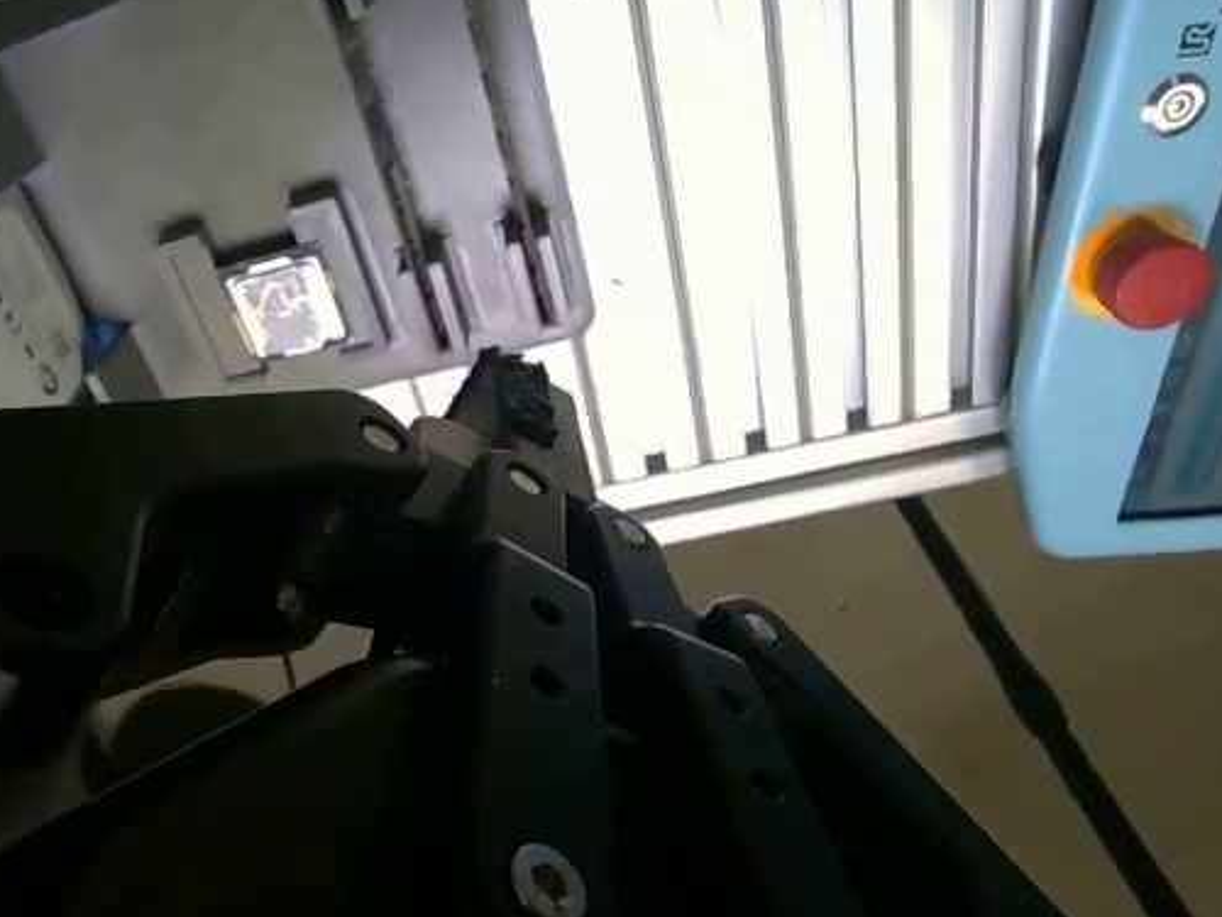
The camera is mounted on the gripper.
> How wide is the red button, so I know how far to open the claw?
Somewhere near 3.2 centimeters.
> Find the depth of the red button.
The camera is 28.9 centimeters from the red button.
